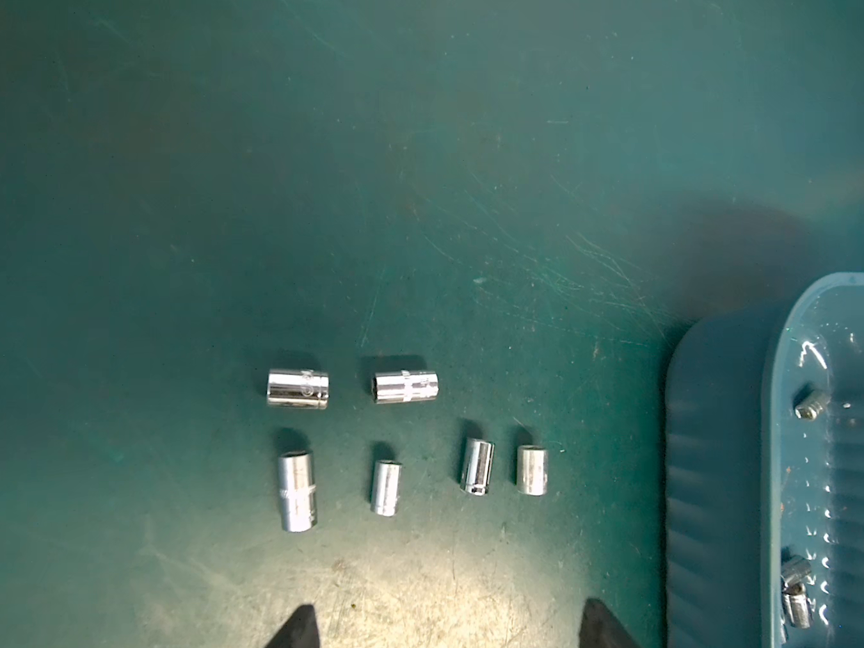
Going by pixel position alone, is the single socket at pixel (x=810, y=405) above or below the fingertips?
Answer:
above
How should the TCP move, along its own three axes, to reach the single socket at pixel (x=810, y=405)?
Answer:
right by 0.218 m, down by 0.059 m and forward by 0.155 m
